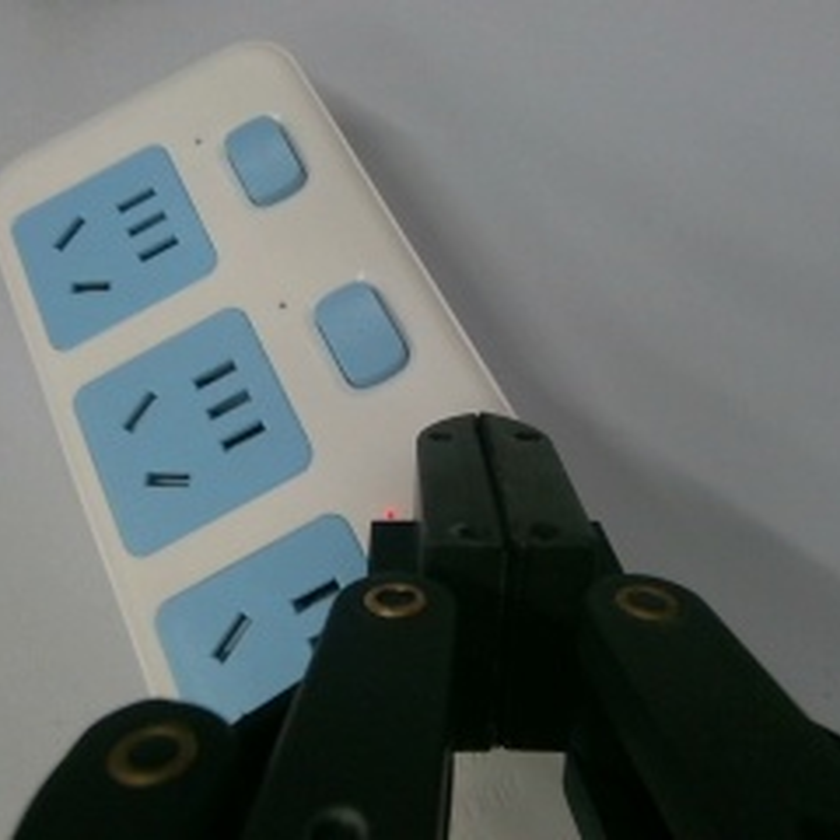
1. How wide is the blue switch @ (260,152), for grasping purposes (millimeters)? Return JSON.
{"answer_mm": 12}
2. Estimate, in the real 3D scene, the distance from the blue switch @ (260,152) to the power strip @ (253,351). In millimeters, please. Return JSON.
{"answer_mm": 40}
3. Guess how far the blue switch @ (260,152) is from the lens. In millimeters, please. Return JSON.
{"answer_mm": 141}
